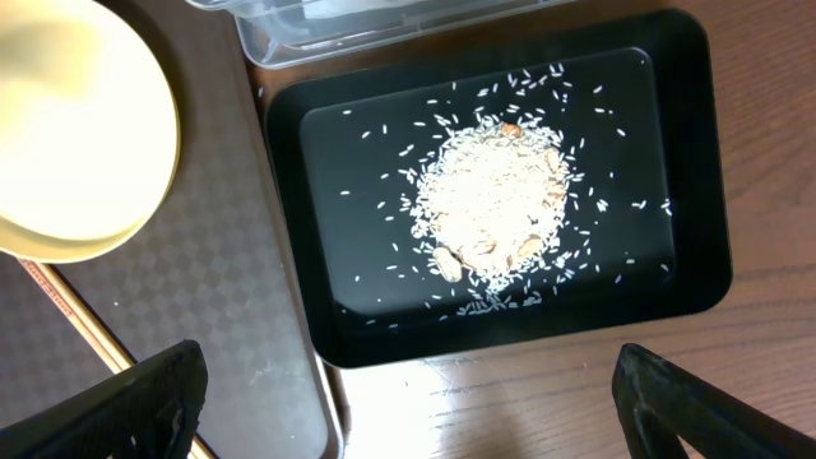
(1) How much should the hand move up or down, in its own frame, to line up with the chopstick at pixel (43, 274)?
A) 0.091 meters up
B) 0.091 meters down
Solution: B) 0.091 meters down
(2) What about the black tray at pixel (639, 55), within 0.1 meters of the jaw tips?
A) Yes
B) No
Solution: B) No
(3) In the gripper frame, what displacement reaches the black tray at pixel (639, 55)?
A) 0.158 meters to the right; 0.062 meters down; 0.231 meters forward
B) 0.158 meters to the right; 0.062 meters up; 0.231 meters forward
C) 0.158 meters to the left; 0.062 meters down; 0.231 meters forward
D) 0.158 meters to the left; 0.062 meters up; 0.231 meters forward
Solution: B) 0.158 meters to the right; 0.062 meters up; 0.231 meters forward
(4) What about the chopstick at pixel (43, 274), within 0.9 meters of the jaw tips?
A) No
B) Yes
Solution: B) Yes
